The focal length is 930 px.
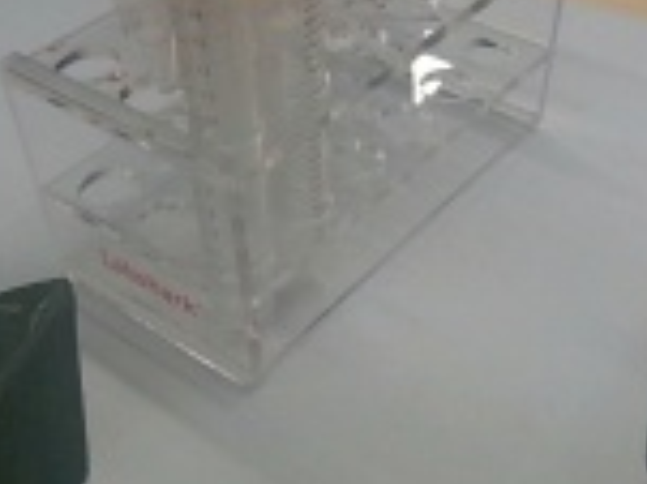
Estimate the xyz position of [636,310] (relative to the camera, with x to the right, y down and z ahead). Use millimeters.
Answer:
(90, 20, 270)

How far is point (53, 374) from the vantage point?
0.297 ft

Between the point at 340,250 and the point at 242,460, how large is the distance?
0.252ft

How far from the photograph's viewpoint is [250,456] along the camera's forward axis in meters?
0.234

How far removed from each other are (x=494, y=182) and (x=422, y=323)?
2.76 inches

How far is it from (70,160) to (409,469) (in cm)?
11.9

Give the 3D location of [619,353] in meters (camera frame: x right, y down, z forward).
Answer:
(0.082, 0.031, 0.258)

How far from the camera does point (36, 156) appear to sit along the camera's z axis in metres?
0.257

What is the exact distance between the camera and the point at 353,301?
27.4cm

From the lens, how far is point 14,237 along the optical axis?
30.1 centimetres

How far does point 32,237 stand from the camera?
0.987 feet

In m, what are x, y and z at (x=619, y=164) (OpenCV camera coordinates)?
(0.100, -0.025, 0.322)

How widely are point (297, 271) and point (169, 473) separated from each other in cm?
6.1

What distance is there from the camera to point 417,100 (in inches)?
11.65

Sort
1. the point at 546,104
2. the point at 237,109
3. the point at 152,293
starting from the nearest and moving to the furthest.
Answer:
the point at 237,109, the point at 152,293, the point at 546,104

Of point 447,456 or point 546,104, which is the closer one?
point 447,456

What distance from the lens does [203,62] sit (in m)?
0.200

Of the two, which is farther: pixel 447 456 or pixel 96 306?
pixel 96 306

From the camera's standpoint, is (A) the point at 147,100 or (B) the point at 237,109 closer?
(B) the point at 237,109

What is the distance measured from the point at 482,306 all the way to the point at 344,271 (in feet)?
0.136

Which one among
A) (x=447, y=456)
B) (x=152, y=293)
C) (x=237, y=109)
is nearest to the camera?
(x=237, y=109)

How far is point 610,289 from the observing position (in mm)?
277

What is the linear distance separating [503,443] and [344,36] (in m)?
0.114
